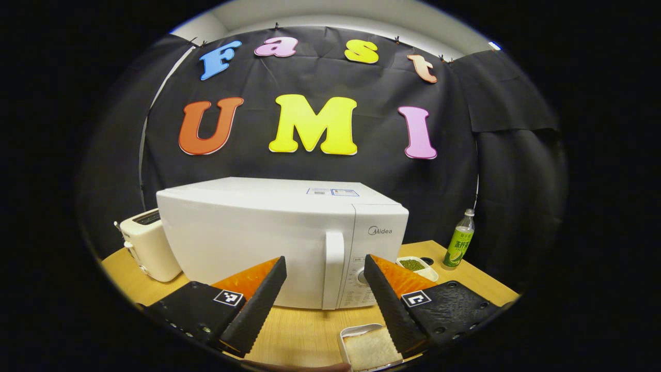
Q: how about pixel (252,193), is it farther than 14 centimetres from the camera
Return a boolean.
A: True
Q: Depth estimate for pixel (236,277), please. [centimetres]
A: The camera is 9.3 centimetres from pixel (236,277).
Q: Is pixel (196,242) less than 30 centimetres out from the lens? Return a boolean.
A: True
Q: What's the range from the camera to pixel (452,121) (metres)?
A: That's 0.621 metres.
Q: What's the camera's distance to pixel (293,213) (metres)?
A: 0.175 metres or so.
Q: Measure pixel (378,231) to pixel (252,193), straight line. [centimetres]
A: Approximately 17.9 centimetres.
